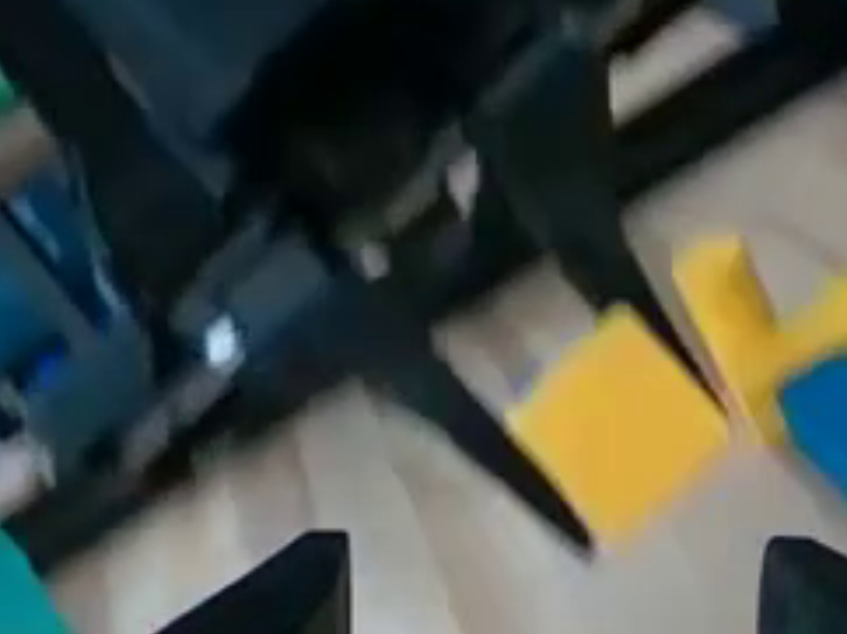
Would the yellow block near (624,429) make it through a 7 cm-wide passage? (yes/no)
Answer:
Yes
Estimate the distance between the camera and the yellow block near (624,429). Answer in a sentence.
Answer:
It's about 20.1 cm away.
